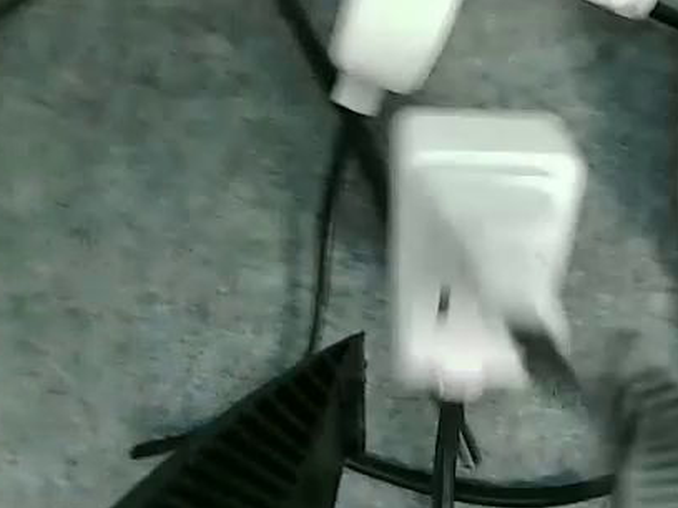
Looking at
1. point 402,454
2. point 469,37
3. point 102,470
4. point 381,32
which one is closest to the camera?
point 381,32

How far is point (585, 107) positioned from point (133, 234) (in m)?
0.122

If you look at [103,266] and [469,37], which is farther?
[103,266]

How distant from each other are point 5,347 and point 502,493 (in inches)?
5.70

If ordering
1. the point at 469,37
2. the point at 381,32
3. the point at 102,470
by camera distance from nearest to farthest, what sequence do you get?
the point at 381,32 → the point at 469,37 → the point at 102,470

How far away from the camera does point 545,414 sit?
18.8cm

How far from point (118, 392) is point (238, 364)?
0.122 feet

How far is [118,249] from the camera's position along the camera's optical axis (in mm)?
209

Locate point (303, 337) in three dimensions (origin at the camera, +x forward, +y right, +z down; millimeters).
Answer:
(201, -9, 22)

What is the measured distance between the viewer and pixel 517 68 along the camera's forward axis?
0.573 ft

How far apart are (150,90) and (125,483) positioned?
0.112 metres

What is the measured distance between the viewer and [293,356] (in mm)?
203

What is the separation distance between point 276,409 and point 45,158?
5.08 inches

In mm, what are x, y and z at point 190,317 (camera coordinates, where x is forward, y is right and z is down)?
(208, -40, 17)

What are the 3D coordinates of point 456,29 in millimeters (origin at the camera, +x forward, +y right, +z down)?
(176, 28, -53)

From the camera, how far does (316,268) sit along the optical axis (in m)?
0.197

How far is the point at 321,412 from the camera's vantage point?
0.113 meters

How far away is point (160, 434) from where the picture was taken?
0.217 m

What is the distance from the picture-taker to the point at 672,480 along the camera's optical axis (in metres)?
0.088

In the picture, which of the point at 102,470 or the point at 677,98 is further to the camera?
the point at 102,470

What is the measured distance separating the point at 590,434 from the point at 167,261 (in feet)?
0.393

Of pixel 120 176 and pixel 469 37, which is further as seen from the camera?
pixel 120 176

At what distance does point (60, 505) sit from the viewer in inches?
9.04
